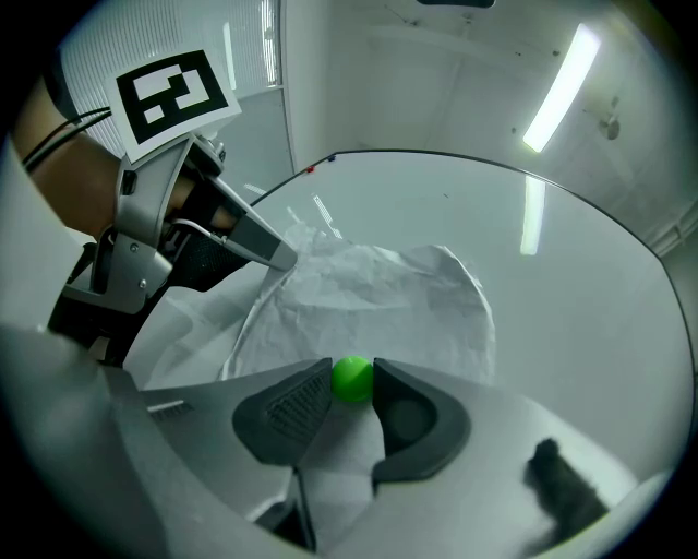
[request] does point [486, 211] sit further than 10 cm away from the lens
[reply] yes
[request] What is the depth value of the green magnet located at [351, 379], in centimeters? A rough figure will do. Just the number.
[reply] 11
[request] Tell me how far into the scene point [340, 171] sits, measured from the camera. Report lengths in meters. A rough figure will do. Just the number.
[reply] 0.36
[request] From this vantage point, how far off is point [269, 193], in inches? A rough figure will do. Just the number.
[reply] 15
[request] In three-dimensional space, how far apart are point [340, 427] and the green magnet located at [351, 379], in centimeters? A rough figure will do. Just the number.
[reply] 3
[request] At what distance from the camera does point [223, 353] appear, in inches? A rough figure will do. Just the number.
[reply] 5
